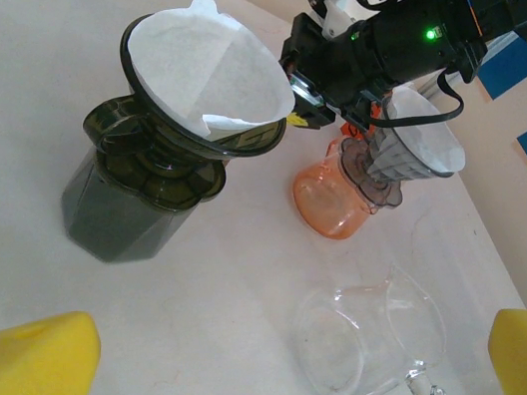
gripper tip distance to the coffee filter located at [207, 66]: 198 mm
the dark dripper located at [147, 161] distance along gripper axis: 169 mm
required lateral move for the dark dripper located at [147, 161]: Left
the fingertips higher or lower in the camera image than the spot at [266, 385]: Higher
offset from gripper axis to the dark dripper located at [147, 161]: Left by 95 mm / down by 26 mm
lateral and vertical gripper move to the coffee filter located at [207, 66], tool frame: Left by 54 mm / up by 32 mm
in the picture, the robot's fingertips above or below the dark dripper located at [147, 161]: Below
